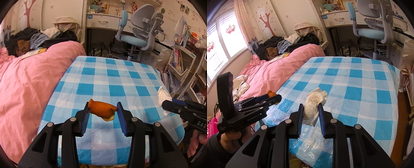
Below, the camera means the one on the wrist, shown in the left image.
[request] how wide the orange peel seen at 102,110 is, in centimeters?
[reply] Maybe 2.3 centimeters.
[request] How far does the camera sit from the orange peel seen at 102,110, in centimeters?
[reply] Maybe 10.5 centimeters.
